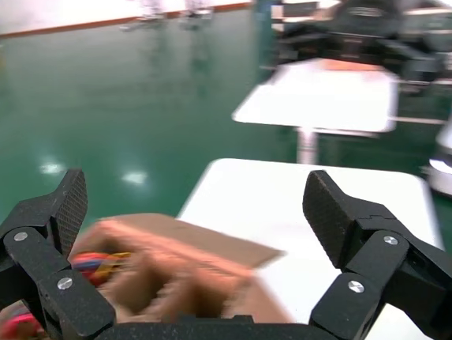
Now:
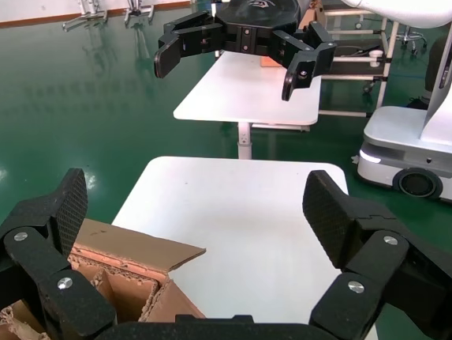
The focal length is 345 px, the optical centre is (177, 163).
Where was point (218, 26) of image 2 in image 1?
[320, 31]
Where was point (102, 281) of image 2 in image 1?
[188, 274]
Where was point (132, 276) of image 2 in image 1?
[215, 271]
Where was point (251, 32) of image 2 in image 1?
[354, 36]
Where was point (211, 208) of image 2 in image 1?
[276, 212]
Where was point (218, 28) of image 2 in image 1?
[320, 32]
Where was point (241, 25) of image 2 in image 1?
[344, 34]
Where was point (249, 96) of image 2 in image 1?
[313, 100]
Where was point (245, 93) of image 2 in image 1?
[309, 97]
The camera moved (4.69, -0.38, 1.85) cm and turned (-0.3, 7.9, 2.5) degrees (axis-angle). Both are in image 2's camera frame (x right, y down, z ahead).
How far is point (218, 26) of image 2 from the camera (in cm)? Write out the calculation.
Same point in image 1: (320, 31)
Lens distortion: small
Corrected for the turn = (320, 31) rotated by (0.3, -7.9, -2.5) degrees = (262, 30)
Disparity in x = 262 - 218 = 44 px
Pixels from centre = 262 - 177 = 85 px
Depth = (focal length * move right - pixels from centre * move ahead) / disparity = (345 * 4.69 - 85 * 1.85) / 44 = (1618.05 - 157.25) / 44 = 1460.8 / 44 = 33.2 cm
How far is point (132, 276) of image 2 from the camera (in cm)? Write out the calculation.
Same point in image 1: (215, 271)
Lens distortion: small
Corrected for the turn = (215, 271) rotated by (0.3, -7.9, -2.5) degrees = (172, 268)
Disparity in x = 172 - 132 = 40 px
Pixels from centre = 172 - 177 = -5 px
Depth = (focal length * move right - pixels from centre * move ahead) / disparity = (345 * 4.69 - (-5) * 1.85) / 40 = (1618.05 - (-9.25)) / 40 = 1627.3 / 40 = 40.7 cm
